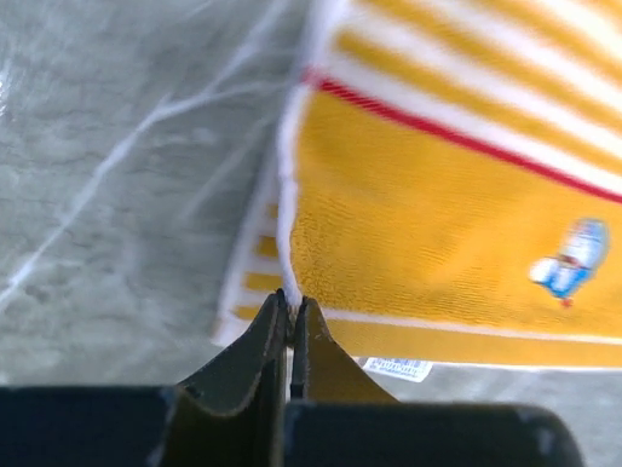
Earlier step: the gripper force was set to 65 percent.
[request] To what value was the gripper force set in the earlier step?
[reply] The gripper force was set to 65 percent.
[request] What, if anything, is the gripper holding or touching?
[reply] The edge of a yellow cloth
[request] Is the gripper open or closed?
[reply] Closed
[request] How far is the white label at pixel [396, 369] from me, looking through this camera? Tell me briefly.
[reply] From the lens, the white label at pixel [396, 369] is about 25.4 cm away.
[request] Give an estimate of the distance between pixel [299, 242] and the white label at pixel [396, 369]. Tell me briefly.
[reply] Pixel [299, 242] and the white label at pixel [396, 369] are 11.3 cm apart.
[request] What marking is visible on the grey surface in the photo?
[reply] The grey surface is marked with pale, vein-like lines resembling marble.
